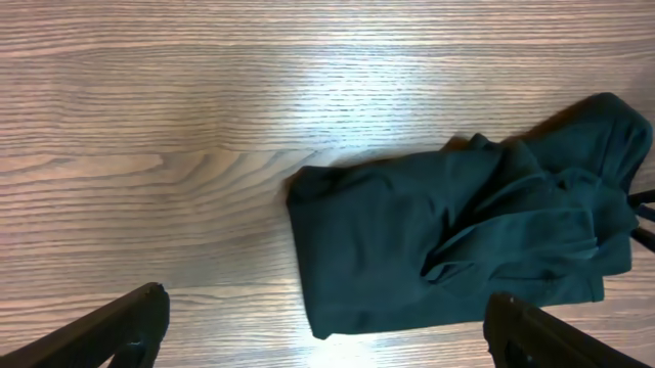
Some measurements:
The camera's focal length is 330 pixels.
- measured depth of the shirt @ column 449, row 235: 309 mm
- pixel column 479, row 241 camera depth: 292 mm
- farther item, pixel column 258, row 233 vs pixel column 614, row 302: pixel column 614, row 302
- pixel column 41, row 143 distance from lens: 270 mm
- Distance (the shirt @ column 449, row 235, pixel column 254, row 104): 213 mm
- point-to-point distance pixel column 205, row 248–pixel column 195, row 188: 56 mm
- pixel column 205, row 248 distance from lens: 300 mm
